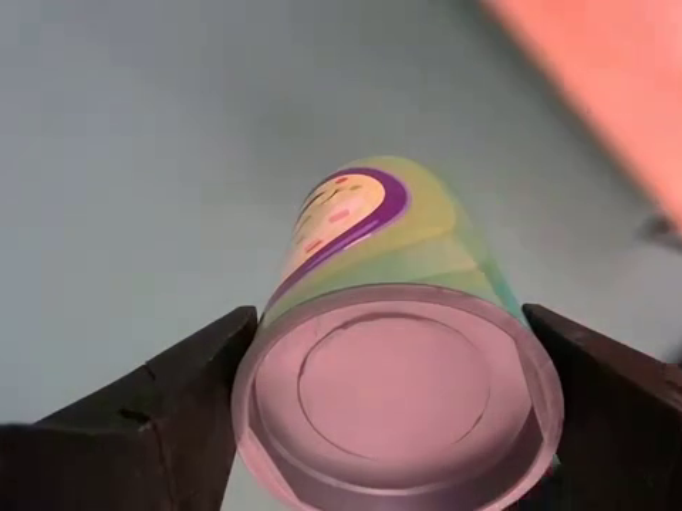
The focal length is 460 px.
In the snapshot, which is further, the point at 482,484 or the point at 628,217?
the point at 628,217

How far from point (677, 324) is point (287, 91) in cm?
26.7

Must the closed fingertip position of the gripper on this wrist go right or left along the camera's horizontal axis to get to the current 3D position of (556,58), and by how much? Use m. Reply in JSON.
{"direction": "right", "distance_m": 0.080}

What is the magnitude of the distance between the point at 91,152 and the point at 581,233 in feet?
0.91

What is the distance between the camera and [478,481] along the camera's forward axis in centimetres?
9.5

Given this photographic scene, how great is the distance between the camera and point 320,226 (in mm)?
104

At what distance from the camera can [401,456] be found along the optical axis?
0.313ft

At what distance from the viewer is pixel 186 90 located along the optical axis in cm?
24.6

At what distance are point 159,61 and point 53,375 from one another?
203mm

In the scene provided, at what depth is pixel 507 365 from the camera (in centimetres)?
8.6

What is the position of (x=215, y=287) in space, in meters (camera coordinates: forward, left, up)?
(0.276, 0.074, -0.019)

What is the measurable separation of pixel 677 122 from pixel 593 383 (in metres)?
0.19

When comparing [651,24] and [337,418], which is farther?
[651,24]

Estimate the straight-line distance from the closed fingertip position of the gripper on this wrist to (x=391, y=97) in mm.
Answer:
170

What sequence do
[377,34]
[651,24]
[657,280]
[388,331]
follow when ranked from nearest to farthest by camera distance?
[388,331] < [651,24] < [377,34] < [657,280]

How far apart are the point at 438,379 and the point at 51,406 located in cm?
30.5

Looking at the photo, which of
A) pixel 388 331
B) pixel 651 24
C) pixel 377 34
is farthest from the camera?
pixel 377 34

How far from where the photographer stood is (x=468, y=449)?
94 mm

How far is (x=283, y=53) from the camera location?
0.24 metres

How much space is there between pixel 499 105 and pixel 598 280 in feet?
0.39

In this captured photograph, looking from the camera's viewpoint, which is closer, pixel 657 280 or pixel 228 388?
pixel 228 388

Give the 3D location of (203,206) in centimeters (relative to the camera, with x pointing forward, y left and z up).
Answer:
(26.3, 7.7, 2.8)

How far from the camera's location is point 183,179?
25.9 cm

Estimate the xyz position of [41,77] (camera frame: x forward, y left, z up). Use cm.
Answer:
(24.6, 15.7, 9.4)

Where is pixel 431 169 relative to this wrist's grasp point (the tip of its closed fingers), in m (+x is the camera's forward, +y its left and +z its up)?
(0.145, -0.035, 0.065)

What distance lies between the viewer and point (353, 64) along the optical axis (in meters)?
0.24

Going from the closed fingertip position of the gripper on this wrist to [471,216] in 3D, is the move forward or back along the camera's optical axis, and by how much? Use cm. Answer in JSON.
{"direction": "forward", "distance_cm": 15.1}
